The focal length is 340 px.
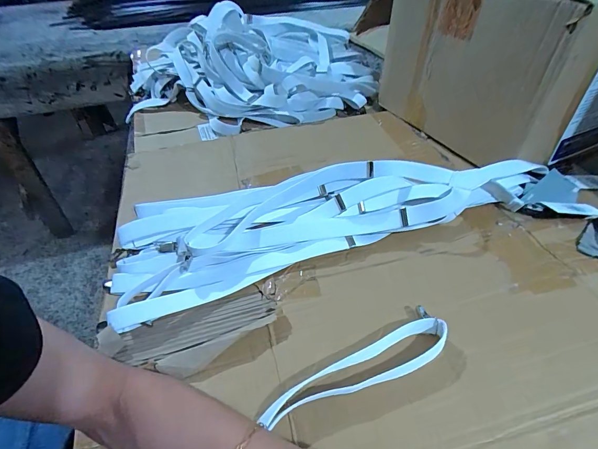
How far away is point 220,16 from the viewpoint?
2.842ft

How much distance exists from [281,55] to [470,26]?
436 millimetres

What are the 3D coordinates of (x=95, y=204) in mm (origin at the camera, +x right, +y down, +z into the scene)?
(-1057, -103, 1725)

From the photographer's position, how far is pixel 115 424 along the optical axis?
26.6 cm

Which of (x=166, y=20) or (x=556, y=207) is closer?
(x=556, y=207)

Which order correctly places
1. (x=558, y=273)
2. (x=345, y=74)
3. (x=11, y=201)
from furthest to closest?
1. (x=11, y=201)
2. (x=345, y=74)
3. (x=558, y=273)

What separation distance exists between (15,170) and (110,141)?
1.024 meters

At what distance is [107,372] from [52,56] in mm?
1297

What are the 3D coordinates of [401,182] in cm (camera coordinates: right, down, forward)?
(14.6, -5.9, 48.6)

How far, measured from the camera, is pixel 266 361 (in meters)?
0.363

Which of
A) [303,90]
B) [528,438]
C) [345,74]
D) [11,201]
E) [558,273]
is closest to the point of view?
[528,438]

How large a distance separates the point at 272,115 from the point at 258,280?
17.44 inches

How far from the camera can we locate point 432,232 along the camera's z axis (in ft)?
1.606

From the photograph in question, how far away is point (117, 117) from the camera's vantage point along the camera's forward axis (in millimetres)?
2174

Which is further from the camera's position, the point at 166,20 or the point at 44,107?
the point at 166,20

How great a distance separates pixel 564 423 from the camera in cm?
30.2

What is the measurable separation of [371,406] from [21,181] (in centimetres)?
165.4

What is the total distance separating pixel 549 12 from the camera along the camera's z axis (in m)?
0.439

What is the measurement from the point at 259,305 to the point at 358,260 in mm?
148

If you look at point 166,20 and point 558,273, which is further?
point 166,20

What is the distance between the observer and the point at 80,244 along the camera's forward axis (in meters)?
1.560

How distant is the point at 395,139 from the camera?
2.236 feet

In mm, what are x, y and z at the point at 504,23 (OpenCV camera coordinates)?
(291, -284, 493)
